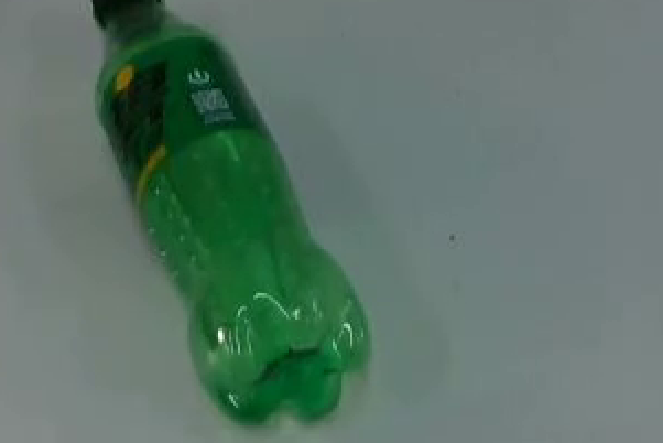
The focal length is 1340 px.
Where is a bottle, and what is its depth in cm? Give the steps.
Location: (276, 311)
Opposite edges: (146, 226), (280, 159)
Apparent span = √((280 − 146)² + (226 − 159)²) = 150 px
True span ≈ 5.5 cm
Depth = focal length × true span / apparent span = 1340 × 5.5 / 150 = 49.1 cm
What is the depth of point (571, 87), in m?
0.577
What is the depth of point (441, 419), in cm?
46.9
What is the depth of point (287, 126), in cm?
57.2
